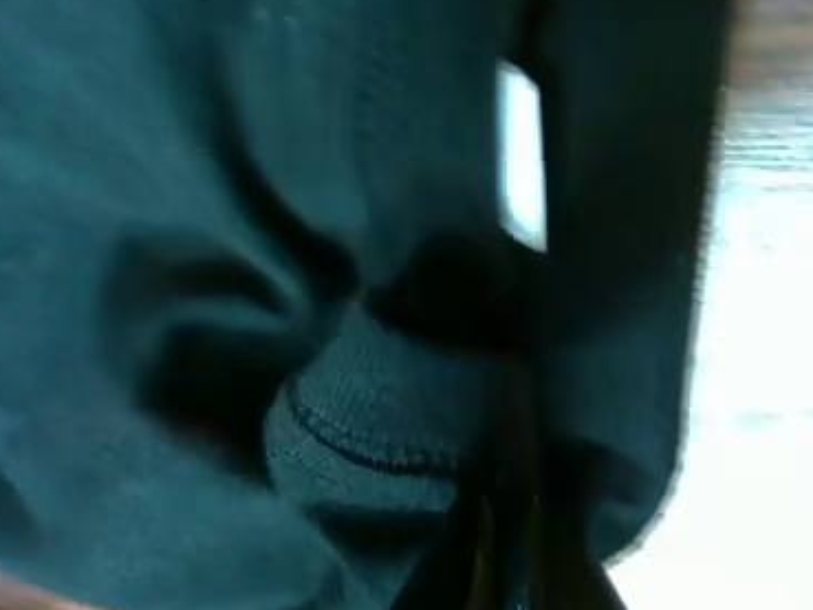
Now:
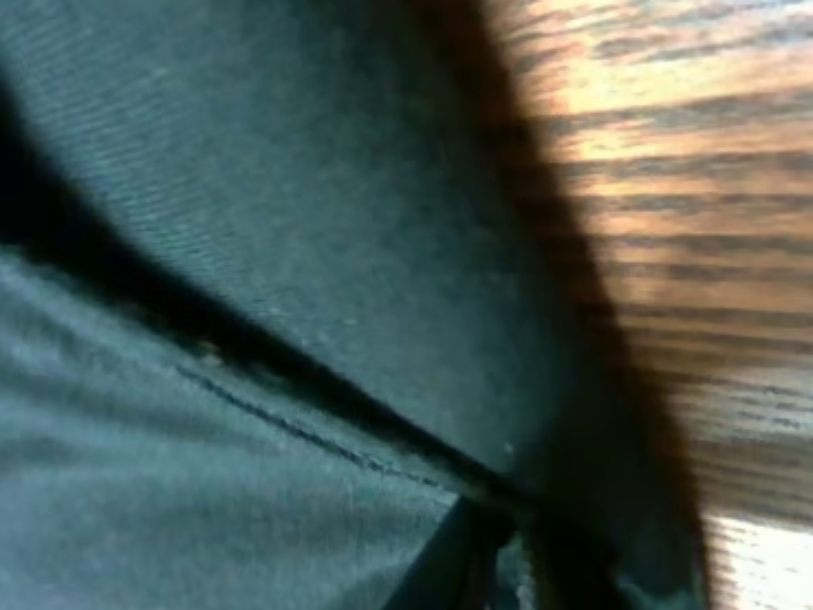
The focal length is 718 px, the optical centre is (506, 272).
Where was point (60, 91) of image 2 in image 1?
out of view
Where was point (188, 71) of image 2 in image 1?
out of view
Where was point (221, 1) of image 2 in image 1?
out of view
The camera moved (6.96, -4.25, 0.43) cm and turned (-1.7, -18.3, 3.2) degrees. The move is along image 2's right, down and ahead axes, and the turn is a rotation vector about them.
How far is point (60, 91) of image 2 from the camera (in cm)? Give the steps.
In image 1: out of view, so can't triangulate
Estimated depth ≈ 8.5 cm
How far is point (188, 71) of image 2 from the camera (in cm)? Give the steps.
In image 1: out of view, so can't triangulate
Estimated depth ≈ 7.5 cm
